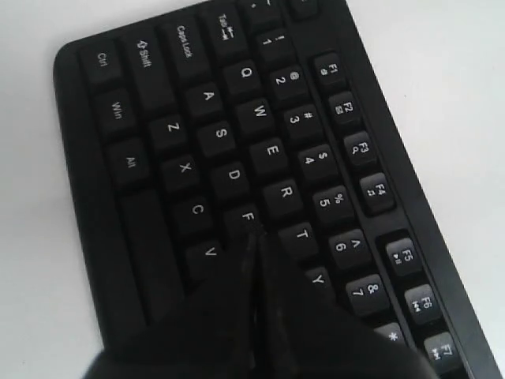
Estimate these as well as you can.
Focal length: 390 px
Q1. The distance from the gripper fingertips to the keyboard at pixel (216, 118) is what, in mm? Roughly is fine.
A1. 79 mm

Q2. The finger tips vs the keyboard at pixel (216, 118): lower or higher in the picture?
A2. lower

